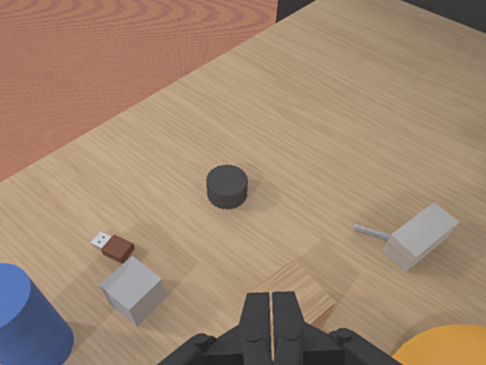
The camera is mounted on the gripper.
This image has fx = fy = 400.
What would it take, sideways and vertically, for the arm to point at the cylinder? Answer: left 130 mm; down 43 mm
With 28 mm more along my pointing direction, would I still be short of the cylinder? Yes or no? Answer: yes
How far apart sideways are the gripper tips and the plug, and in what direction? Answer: left 118 mm
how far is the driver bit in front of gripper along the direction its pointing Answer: 190 mm
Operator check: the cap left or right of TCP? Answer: left
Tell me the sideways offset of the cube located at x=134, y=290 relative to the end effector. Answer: left 89 mm
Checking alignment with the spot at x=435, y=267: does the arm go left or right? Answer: right
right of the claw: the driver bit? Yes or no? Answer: yes
